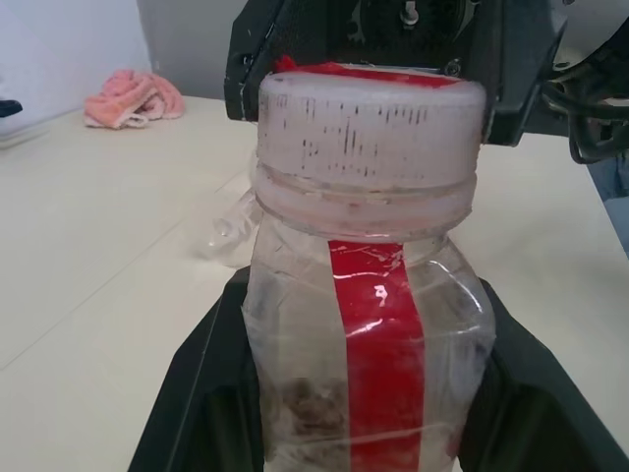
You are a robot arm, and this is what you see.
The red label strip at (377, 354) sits 0.057 m from the camera.
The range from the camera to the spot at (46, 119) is 0.610 m.
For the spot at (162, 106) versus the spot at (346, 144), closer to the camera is the spot at (346, 144).
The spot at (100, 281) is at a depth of 0.304 m.
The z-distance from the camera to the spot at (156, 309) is 0.281 m.
